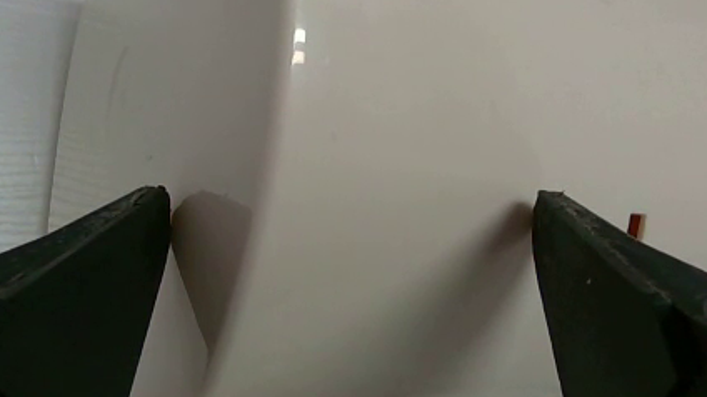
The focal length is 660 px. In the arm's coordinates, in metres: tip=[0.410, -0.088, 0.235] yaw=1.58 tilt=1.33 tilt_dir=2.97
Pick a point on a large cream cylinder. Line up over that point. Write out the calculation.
Large cream cylinder: pixel (367, 29)
Where the gripper would land: (347, 205)
Error right in the picture: about -0.018 m (measured parallel to the ground, though from here the point appears right of the landing spot)
Error up in the picture: about 0.025 m
Picture right, in the arm's axes = (cos(yaw), sin(yaw)) = (cos(1.58), sin(1.58)) = (-0.009, 1.000)
Picture up, in the arm's axes = (-sin(yaw), cos(yaw)) = (-1.000, -0.009)
Move = error right * picture right + error up * picture up = -0.018 * (-0.009, 1.000) + 0.025 * (-1.000, -0.009) = (-0.025, -0.018) m
Target = tip + move = (0.410, -0.088) + (-0.025, -0.018) = (0.385, -0.106) m
Length of the move = sqrt((-0.025)^2 + (-0.018)^2) = 0.031 m
Lined up before moving (within 0.02 m)? 0.031 >= 0.02, so no
